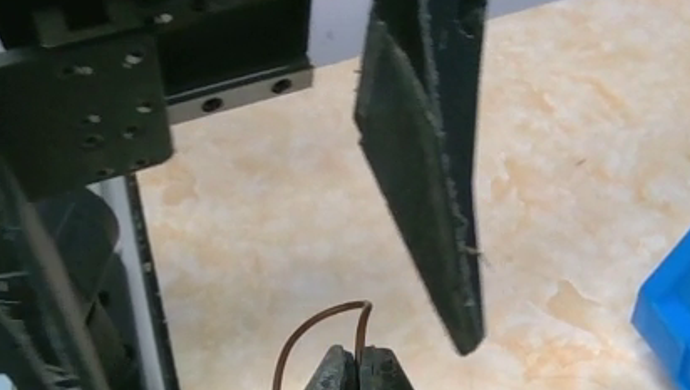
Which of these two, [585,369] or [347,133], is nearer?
[585,369]

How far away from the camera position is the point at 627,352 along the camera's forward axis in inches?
16.23

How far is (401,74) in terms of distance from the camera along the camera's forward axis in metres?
0.165

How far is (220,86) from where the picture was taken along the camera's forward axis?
19.9 cm

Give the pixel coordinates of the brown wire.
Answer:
(307, 325)

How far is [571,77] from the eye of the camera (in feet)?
2.000

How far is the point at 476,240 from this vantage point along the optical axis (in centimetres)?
16.8

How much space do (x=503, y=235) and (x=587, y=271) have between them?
0.063m

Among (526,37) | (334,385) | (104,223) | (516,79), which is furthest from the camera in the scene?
(526,37)

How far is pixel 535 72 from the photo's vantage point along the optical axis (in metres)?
0.621

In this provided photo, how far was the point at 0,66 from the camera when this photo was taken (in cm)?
15.3

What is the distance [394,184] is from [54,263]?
0.083 metres

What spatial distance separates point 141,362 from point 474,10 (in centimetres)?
36.2

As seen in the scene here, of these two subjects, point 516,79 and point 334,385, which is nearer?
point 334,385

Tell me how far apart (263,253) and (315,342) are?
0.286 feet

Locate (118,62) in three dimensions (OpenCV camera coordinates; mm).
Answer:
(-49, -29, 164)

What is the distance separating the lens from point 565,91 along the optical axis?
1.963 feet

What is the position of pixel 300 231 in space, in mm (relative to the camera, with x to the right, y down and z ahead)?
(-31, 27, 520)
